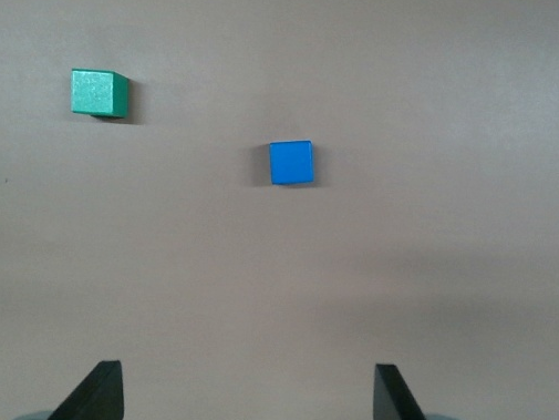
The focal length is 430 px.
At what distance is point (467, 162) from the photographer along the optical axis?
1.850 feet

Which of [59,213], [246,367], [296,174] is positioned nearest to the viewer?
[296,174]

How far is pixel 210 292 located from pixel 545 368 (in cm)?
49.2

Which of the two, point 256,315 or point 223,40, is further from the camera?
point 256,315

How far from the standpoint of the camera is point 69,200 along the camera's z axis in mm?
557

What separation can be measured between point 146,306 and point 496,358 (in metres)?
0.499

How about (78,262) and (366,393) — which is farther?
(366,393)

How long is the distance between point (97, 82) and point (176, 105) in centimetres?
9.5

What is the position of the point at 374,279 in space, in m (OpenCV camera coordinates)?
(0.130, 0.095, 0.583)

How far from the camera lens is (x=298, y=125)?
0.552 m

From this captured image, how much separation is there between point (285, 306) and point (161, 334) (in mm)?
175

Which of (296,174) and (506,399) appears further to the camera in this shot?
(506,399)

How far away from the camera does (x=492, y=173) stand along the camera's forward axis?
1.859 ft

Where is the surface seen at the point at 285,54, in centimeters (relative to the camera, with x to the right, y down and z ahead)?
(0.7, -19.4, 53.9)

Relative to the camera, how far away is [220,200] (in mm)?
563

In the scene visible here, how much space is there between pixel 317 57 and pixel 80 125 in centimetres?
31.2

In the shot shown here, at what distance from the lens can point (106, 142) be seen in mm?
549

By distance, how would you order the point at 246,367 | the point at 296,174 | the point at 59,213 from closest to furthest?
the point at 296,174
the point at 59,213
the point at 246,367

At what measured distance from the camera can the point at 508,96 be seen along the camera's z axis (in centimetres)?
55.3

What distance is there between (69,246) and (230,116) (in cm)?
27.4

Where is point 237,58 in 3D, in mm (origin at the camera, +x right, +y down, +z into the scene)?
(-53, -190, 539)

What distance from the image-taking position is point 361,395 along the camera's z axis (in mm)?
607

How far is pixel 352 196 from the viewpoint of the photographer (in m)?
0.566
